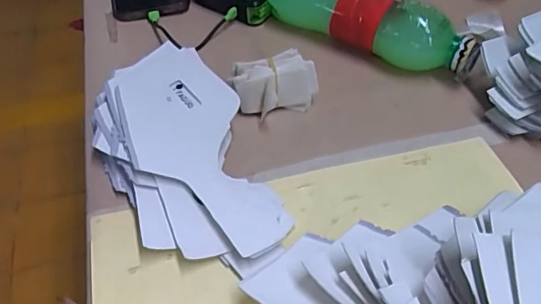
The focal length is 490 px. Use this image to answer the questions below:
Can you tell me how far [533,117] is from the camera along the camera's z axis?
38.8cm

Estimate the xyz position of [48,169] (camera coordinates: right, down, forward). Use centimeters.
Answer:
(-56.8, 4.4, 126.3)

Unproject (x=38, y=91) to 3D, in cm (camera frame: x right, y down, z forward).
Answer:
(-73.5, -19.2, 156.7)

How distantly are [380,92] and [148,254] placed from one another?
245mm

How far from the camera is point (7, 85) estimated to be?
1627 mm

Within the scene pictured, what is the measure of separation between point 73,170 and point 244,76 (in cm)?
96.6

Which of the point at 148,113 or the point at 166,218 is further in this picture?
the point at 148,113

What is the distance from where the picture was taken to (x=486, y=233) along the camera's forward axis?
10.11 inches

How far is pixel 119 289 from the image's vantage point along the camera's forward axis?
1.069 ft

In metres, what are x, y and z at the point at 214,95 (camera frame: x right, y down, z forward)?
(-0.046, -0.046, 0.404)

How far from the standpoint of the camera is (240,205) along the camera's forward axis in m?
0.355

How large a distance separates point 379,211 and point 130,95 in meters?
0.219

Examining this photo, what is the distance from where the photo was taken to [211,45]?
0.510m

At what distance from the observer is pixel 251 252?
0.330m

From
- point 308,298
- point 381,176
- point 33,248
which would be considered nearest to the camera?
point 308,298

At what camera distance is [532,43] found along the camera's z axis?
0.378 m

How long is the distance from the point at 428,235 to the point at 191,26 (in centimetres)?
33.8

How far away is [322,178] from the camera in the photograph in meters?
0.387

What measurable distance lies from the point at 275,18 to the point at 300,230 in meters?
0.255

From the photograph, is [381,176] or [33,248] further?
[33,248]

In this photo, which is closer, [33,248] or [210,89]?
[210,89]

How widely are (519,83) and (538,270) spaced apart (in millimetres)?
200

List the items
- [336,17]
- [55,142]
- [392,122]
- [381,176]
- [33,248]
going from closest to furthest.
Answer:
[381,176], [392,122], [336,17], [33,248], [55,142]
